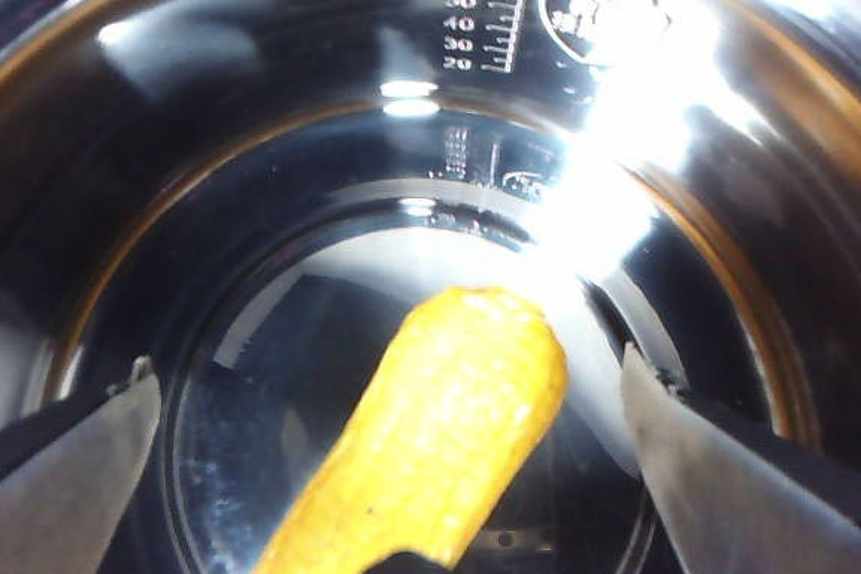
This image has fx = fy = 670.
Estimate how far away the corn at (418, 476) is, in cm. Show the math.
Real span: about 3.6 cm
Opposite edges: (343, 430), (487, 518)
Span in the image = sqrt((487 - 343)^2 + (518 - 430)^2) = 169 px
Depth = focal length * real span / span in the image = 670 * 3.6 / 169 = 14.3 cm
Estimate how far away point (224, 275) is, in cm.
20.2
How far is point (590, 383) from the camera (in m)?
0.19
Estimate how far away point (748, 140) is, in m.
0.14
